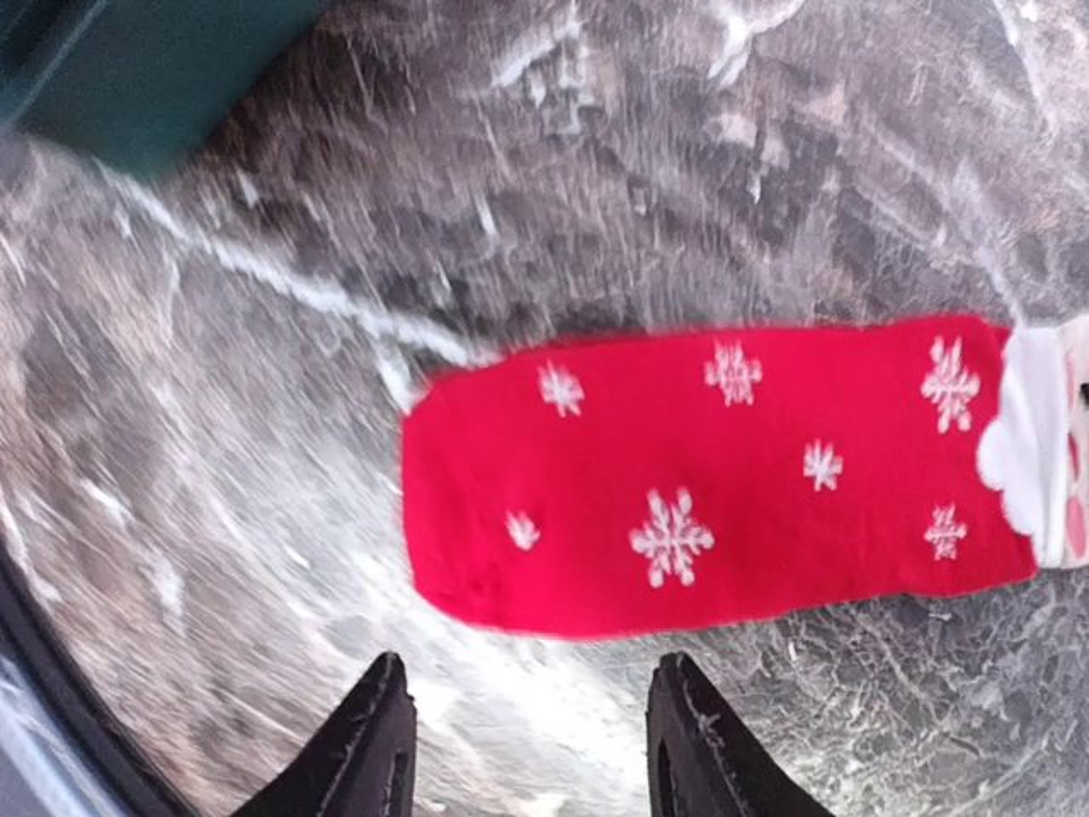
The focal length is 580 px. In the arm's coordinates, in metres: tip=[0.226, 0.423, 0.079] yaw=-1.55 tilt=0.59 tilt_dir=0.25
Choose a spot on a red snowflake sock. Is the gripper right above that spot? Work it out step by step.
Red snowflake sock: at (686, 480)
Where the gripper would land: (565, 623)
Offset right in the image ≈ 0.033 m
Offset up in the image ≈ 0.039 m
Image right, in the arm's axes = (cos(yaw), sin(yaw)) = (cos(-1.55), sin(-1.55)) = (0.021, -1.000)
Image up, in the arm's axes = (-sin(yaw), cos(yaw)) = (1.000, 0.021)
Move = offset right × image right + offset up × image up = 0.033 × (0.021, -1.000) + 0.039 × (1.000, 0.021) = (0.040, -0.032) m
New position = tip + move = (0.226, 0.423) + (0.040, -0.032) = (0.266, 0.391) m
Length of the move = √(0.040² + (-0.032)²) = 0.051 m
Lined up (within 0.02 m)? 0.051 ≥ 0.02, so no
